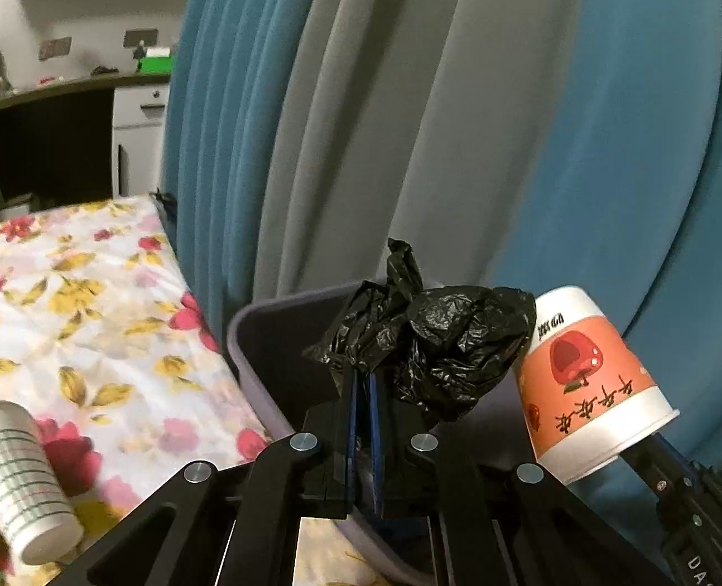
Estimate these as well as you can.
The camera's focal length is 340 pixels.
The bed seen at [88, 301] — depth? 247 mm or so.
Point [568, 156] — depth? 250 mm or so.
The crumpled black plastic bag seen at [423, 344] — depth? 121 mm or so.
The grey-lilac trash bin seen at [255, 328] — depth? 246 mm or so.
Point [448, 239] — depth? 338 mm or so.
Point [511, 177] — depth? 291 mm or so.
